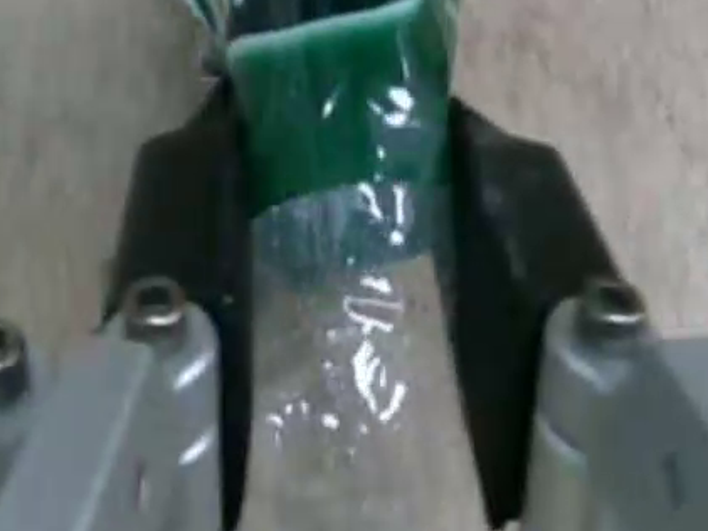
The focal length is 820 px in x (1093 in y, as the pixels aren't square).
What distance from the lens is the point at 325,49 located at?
109 mm

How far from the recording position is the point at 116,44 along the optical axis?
0.480 ft

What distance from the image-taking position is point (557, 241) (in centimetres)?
10.0

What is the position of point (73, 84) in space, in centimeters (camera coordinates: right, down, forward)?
(-5.1, -2.4, 14.1)

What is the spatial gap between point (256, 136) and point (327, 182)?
11 millimetres

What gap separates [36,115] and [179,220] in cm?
5.3

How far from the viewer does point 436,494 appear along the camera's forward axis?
6.05 inches

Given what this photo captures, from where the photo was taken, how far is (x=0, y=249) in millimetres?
129

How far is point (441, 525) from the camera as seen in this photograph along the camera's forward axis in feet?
0.502

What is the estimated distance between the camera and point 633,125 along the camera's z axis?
0.200 meters

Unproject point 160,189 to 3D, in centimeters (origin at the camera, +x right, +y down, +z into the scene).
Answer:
(-2.5, -0.7, 10.3)

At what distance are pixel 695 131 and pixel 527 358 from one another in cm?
13.4

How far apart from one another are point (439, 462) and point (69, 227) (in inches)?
2.90

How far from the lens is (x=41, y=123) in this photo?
137mm

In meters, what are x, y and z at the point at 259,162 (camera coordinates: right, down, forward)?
(-0.013, -0.011, 0.113)

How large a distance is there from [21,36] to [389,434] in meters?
0.085

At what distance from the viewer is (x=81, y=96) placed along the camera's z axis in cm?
14.1
